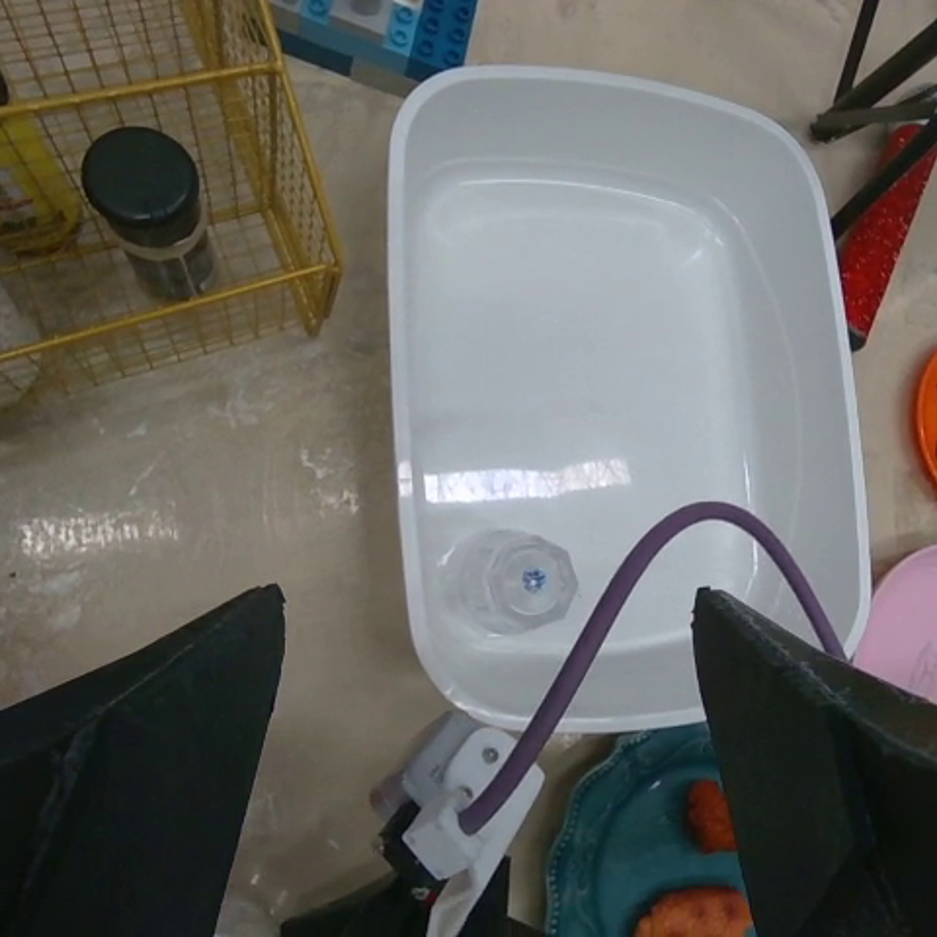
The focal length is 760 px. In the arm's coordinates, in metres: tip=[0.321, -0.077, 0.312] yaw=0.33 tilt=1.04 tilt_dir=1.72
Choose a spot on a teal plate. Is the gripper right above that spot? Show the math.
Teal plate: at (621, 854)
Going straight down, the gripper lands at: (349, 604)
Gap right in the image ≈ 0.163 m
Gap up in the image ≈ -0.145 m
Image right, in the arm's axes = (cos(yaw), sin(yaw)) = (cos(0.33), sin(0.33)) = (0.946, 0.324)
Image up, in the arm's axes = (-sin(yaw), cos(yaw)) = (-0.324, 0.946)
Move = gap right × image right + gap up × image up = 0.163 × (0.946, 0.324) + (-0.145) × (-0.324, 0.946) = (0.201, -0.084) m
New position = tip + move = (0.321, -0.077) + (0.201, -0.084) = (0.522, -0.161) m
Distance to move = √(0.201² + (-0.084)²) = 0.218 m
Lined up (within 0.02 m)? 0.218 ≥ 0.02, so no
